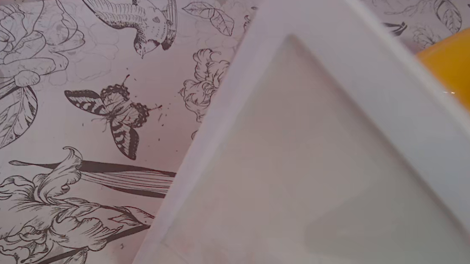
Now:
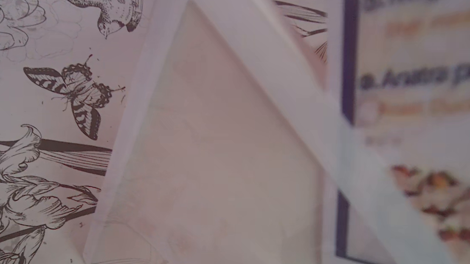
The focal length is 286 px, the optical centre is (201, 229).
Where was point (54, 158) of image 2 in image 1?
[94, 179]
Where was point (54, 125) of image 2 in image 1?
[94, 146]
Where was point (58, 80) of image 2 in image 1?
[97, 101]
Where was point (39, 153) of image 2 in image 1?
[80, 174]
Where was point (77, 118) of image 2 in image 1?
[116, 139]
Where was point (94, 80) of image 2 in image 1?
[131, 100]
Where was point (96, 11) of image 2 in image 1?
[132, 32]
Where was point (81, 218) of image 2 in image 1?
[122, 239]
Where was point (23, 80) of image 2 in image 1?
[65, 103]
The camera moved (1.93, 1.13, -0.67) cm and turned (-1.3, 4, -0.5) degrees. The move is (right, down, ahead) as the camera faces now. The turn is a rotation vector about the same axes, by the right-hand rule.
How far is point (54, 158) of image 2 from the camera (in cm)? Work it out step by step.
In image 1: (94, 179)
Lens distortion: small
With the camera's turn undone = (94, 179) rotated by (1.3, -4, 0.5) degrees = (71, 170)
Disparity in x = 71 - 54 = 17 px
Pixels from centre = 71 - 201 = -130 px
Depth = (focal length * move right - pixels from centre * move ahead) / disparity = (286 * 1.93 - (-130) * (-0.67)) / 17 = (551.98 - 87.1) / 17 = 464.88 / 17 = 27.3 cm
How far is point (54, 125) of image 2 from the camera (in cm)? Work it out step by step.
In image 1: (94, 146)
Lens distortion: small, but non-square pixels can throw off triangulation
Depth by eye ≈ 27.3 cm
